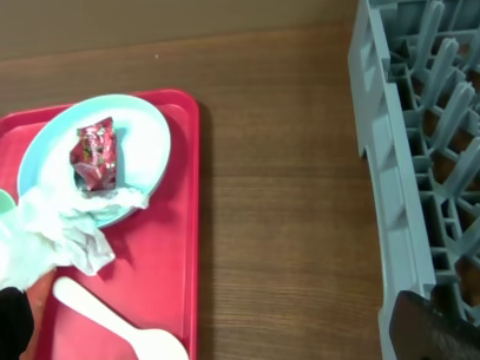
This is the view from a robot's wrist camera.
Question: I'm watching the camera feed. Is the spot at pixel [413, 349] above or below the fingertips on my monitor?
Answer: below

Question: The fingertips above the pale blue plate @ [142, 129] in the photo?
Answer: no

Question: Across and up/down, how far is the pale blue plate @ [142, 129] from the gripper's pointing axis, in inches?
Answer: left 3.1 in / down 3.0 in

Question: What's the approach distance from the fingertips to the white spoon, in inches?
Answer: 6.1 in

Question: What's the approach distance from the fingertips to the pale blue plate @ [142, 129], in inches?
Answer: 14.1 in

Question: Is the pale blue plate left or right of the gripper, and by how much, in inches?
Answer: left 3.1 in

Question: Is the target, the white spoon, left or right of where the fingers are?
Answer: left

